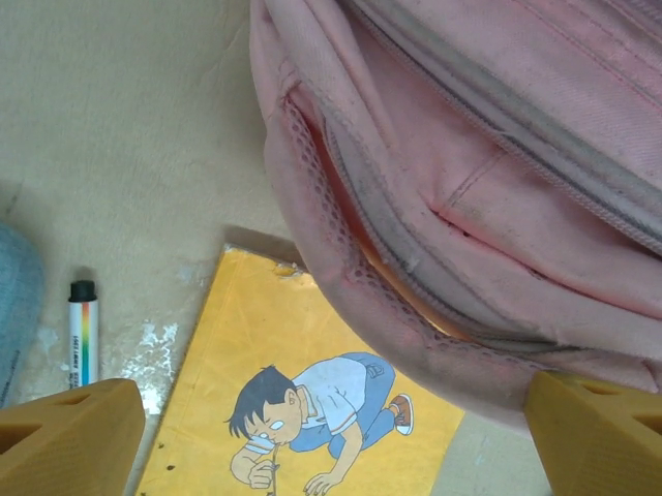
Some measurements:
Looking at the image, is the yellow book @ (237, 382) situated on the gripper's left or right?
left

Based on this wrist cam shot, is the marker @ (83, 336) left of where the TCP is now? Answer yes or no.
Yes

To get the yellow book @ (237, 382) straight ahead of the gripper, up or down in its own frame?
down

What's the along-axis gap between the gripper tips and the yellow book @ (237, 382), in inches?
2.7

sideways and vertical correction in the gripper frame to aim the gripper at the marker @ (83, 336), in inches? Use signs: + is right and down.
(-4.1, 1.5)

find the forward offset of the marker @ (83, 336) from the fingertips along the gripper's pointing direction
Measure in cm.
6.5

